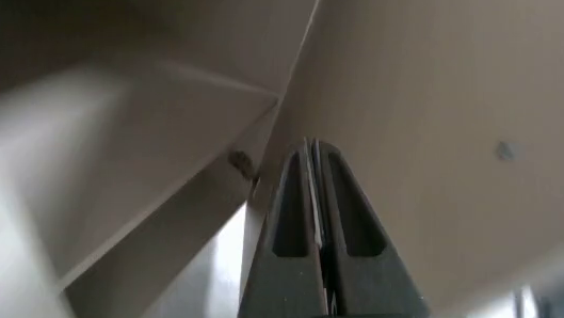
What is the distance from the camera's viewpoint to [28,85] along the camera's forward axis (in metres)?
0.402

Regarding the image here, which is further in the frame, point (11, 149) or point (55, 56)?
point (55, 56)

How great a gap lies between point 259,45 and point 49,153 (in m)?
0.286

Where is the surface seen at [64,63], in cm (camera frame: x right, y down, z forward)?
(-27.6, -12.1, 44.3)

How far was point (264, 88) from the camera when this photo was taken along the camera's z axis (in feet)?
1.718

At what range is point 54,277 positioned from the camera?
27.2cm

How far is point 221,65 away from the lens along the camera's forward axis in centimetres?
52.2

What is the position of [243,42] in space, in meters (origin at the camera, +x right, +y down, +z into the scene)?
(-0.053, -0.163, 0.489)

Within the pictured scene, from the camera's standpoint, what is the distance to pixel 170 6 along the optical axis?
50.9 cm

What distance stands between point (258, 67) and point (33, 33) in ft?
0.996

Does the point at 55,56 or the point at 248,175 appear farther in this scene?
the point at 248,175

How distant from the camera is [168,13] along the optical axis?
51.6cm

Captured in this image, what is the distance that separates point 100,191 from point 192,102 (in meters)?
0.169

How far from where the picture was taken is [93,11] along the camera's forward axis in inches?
20.99

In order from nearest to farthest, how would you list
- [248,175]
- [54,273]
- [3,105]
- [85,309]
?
[54,273], [3,105], [85,309], [248,175]

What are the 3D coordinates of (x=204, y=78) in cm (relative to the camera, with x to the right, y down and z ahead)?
(-11.0, -11.4, 49.5)

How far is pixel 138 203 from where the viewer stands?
13.26 inches

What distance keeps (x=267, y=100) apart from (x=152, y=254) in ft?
1.048

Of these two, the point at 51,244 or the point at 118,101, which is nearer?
the point at 51,244

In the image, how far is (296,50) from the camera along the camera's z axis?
467 millimetres

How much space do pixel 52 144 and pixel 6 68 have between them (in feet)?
0.461

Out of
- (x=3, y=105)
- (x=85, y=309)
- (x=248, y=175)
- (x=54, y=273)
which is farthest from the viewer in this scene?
(x=248, y=175)

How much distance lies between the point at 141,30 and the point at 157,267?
375mm
